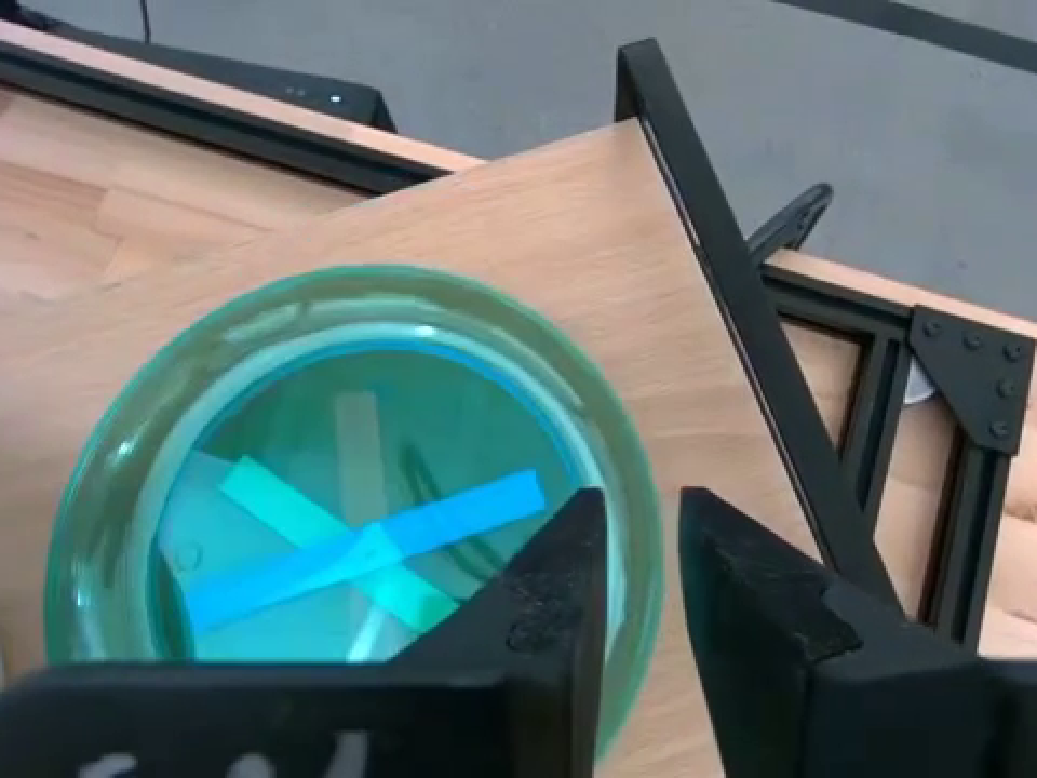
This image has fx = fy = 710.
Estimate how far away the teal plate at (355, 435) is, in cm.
19.3
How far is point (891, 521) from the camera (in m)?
0.343
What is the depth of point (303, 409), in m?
0.203
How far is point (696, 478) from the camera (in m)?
0.204
